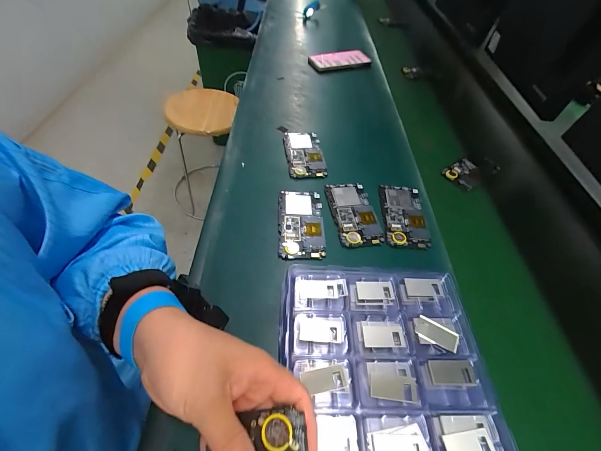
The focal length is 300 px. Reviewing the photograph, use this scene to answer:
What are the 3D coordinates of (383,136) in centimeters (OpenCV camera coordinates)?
(16.5, -17.7, 59.6)

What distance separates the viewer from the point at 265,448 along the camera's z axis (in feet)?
0.619

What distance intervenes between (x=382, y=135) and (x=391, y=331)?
409 millimetres

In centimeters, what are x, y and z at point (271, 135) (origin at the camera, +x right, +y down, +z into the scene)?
(-5.8, -17.8, 59.1)

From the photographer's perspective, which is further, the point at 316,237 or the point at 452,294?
the point at 316,237

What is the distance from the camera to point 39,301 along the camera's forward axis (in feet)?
0.662

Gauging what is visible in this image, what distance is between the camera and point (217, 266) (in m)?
0.411

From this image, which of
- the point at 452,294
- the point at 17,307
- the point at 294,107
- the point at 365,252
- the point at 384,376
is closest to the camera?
the point at 17,307

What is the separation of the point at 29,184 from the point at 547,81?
0.880 meters

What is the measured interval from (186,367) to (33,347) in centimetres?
9.5

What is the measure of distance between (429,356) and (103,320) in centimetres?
30.5

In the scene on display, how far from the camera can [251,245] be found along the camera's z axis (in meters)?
0.429

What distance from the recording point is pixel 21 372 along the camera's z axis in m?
0.175

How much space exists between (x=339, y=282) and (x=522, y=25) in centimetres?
87.6

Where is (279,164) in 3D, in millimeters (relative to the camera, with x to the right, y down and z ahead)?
(-37, -109, 538)

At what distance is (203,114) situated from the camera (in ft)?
3.491

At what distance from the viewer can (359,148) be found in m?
0.590

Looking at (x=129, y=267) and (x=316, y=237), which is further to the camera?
(x=316, y=237)

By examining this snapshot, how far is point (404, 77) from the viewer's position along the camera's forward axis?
0.836 metres

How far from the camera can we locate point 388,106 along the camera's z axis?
2.063 feet

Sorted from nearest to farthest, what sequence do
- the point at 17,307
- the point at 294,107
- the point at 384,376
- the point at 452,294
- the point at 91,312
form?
the point at 17,307 < the point at 91,312 < the point at 384,376 < the point at 452,294 < the point at 294,107

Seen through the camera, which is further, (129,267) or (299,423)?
(129,267)

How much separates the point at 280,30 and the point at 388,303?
2.868ft
